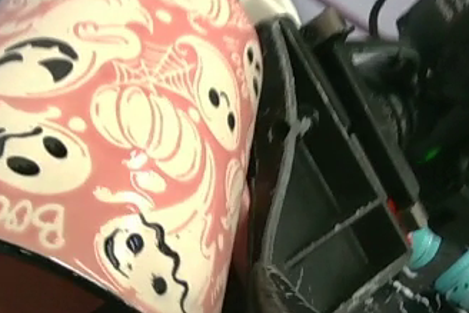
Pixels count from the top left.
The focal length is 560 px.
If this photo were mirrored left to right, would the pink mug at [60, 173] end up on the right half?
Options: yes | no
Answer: yes
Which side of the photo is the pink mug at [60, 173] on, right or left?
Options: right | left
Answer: left
